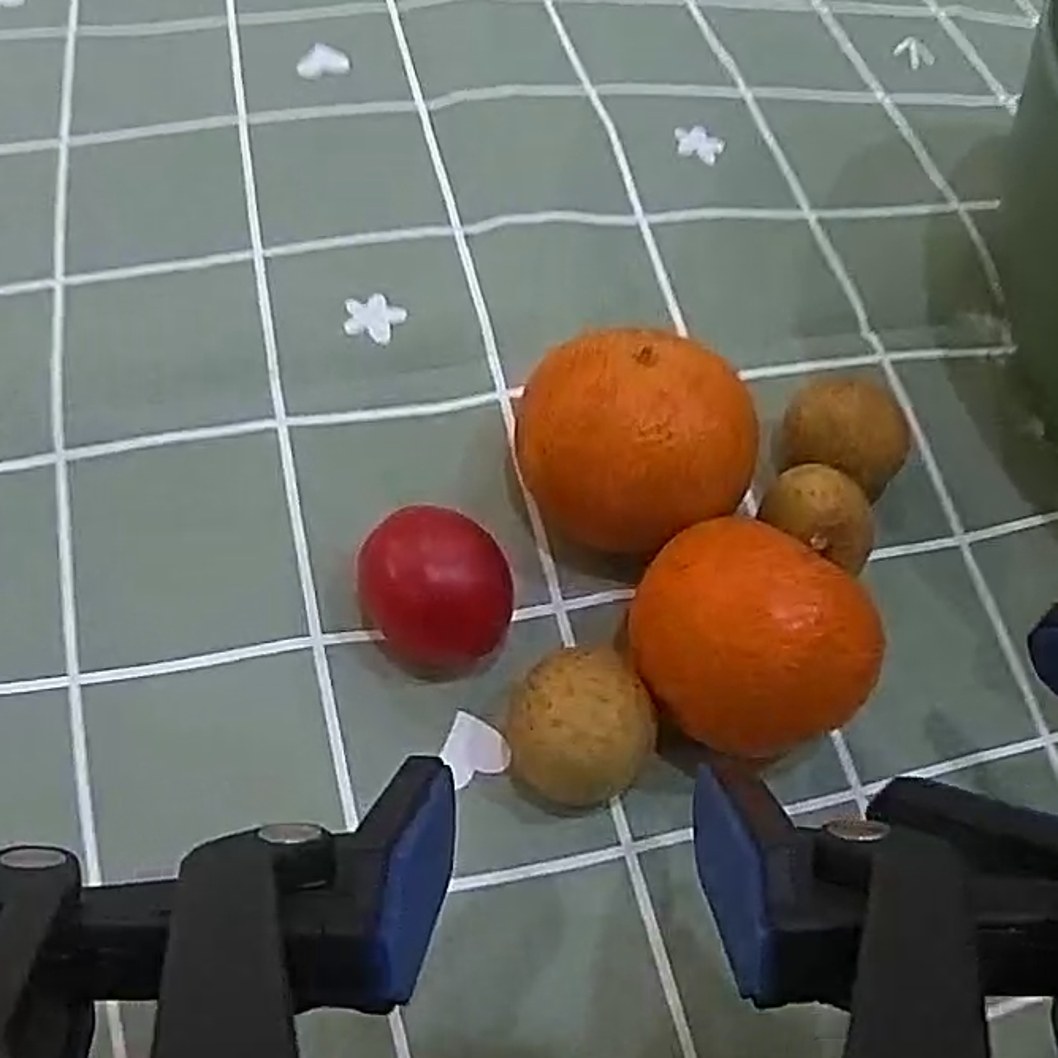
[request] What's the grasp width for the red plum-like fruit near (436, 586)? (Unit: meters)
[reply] 0.03 meters, roughly.
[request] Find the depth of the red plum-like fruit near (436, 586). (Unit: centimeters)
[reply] The camera is 20 centimeters from the red plum-like fruit near (436, 586).
